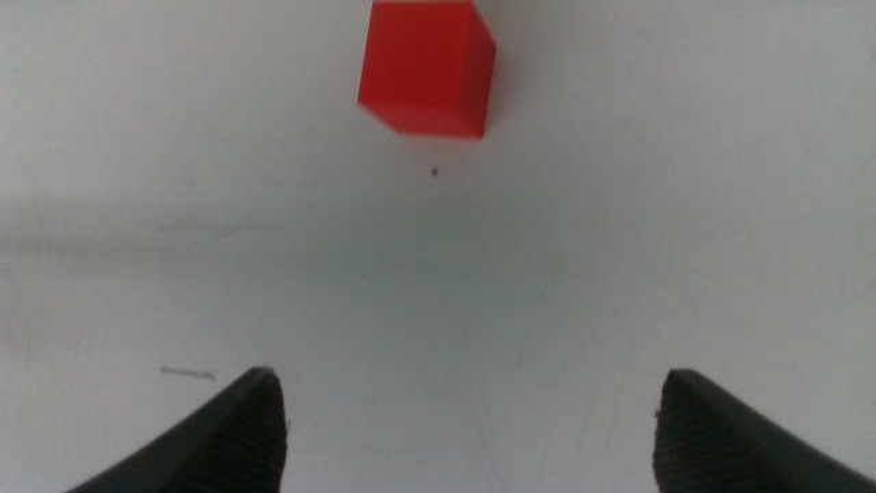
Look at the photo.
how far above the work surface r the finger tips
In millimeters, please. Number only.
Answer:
196
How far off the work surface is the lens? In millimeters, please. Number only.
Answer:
314
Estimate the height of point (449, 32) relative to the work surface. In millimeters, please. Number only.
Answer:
52
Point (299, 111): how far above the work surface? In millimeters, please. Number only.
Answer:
0
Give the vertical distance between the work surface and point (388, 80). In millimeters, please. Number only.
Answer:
52
